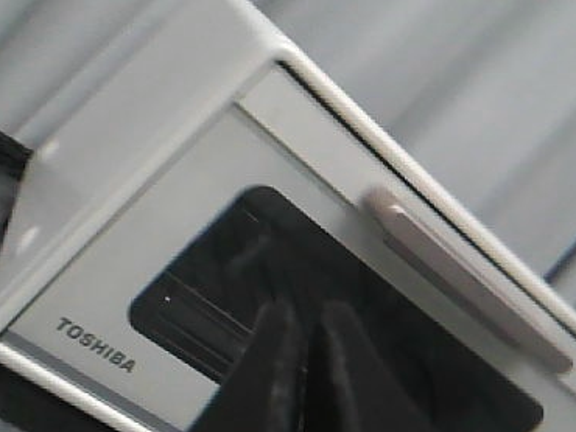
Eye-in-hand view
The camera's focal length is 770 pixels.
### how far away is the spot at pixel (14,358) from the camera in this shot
33.1 cm

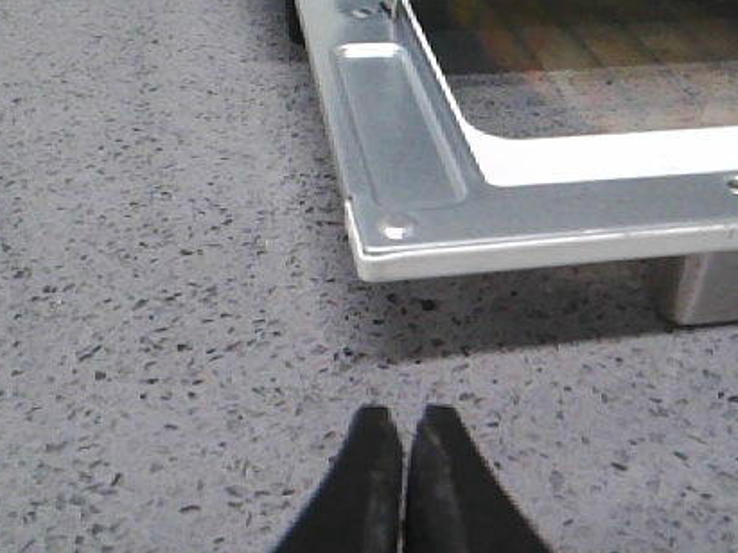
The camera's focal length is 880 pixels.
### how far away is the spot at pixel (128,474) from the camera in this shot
17.2 cm

